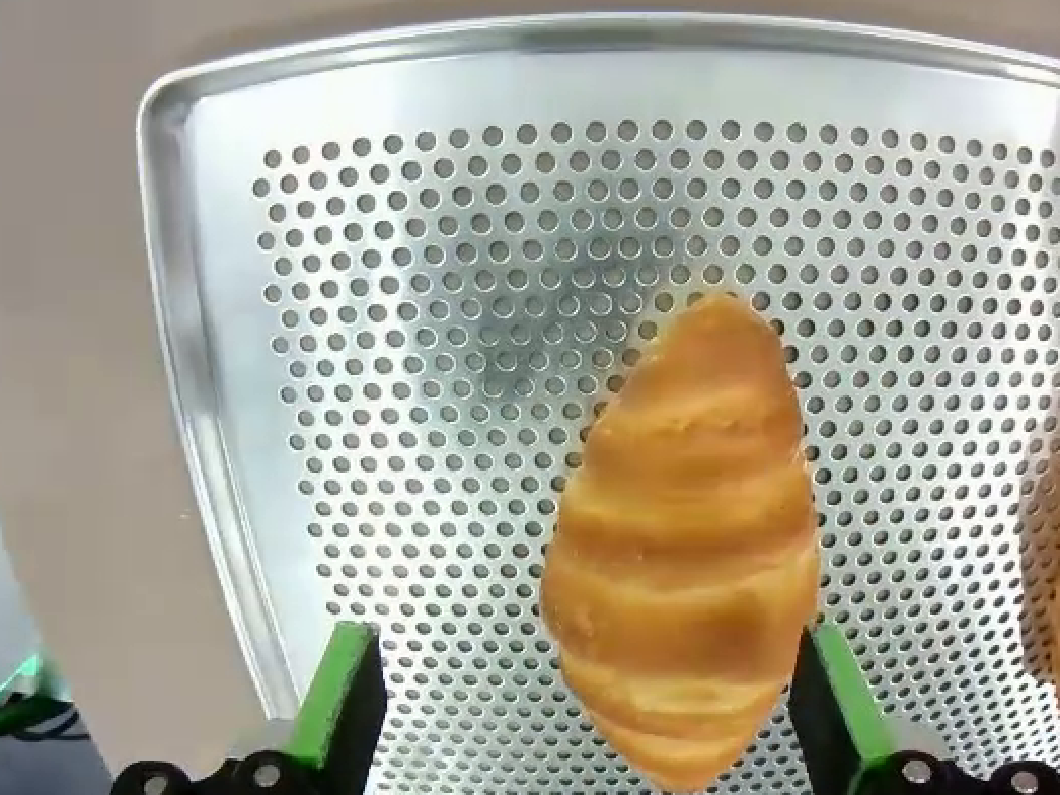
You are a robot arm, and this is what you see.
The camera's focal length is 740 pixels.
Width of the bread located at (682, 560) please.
6.5 centimetres

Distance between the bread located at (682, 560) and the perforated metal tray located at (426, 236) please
9.8 centimetres

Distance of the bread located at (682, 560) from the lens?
15.9 centimetres

